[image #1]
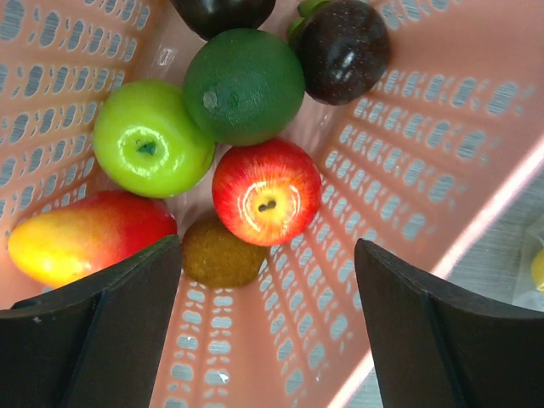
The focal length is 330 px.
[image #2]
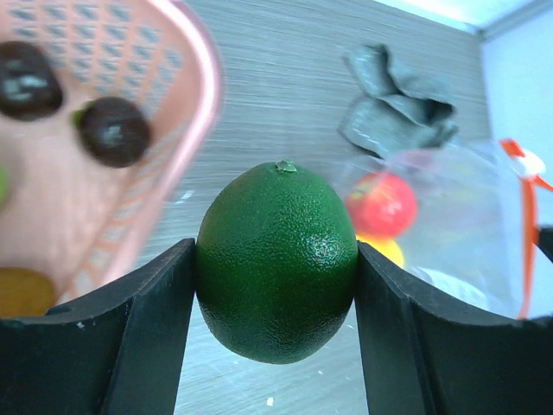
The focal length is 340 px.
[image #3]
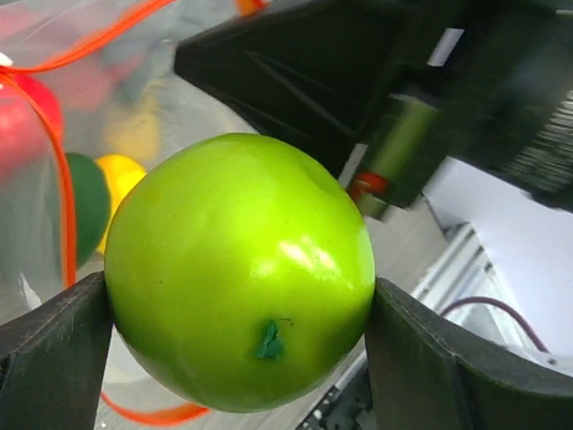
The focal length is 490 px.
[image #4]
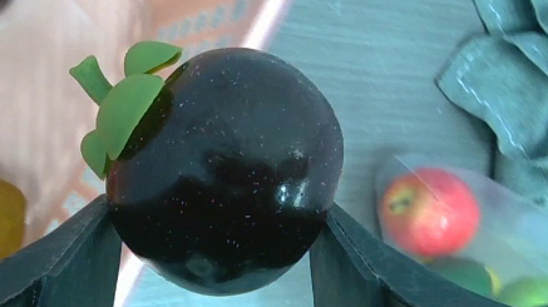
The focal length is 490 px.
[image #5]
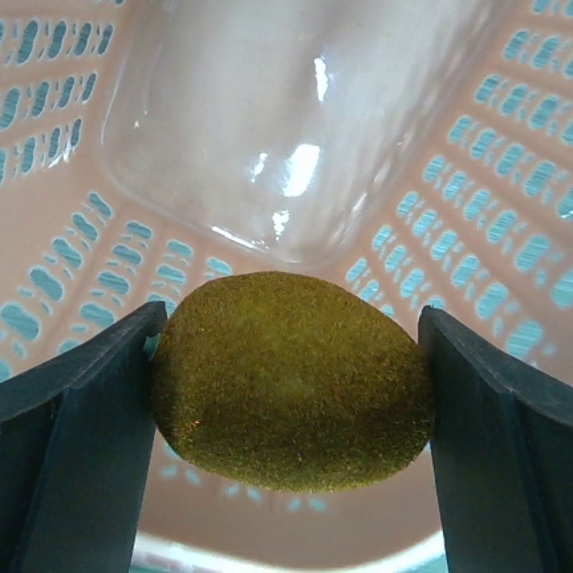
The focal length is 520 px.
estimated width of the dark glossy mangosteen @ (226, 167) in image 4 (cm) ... 6.1
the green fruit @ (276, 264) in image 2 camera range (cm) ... 10.9
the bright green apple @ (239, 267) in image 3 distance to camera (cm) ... 11.2
